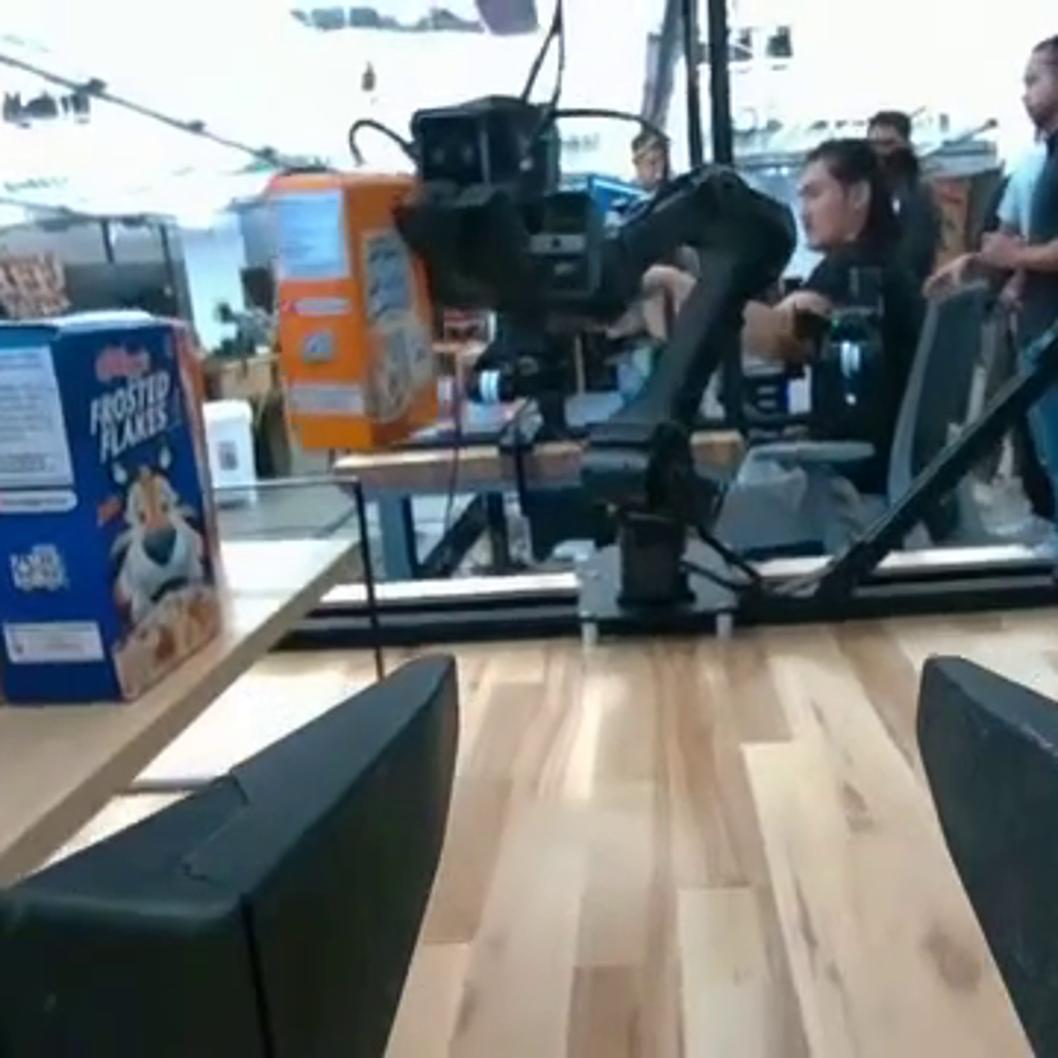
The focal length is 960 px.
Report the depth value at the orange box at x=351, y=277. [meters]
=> 0.418 meters
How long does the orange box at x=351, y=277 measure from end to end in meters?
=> 0.119 meters
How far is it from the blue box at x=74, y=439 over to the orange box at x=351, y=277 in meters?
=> 0.159 meters
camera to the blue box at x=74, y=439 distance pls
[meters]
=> 0.293 meters
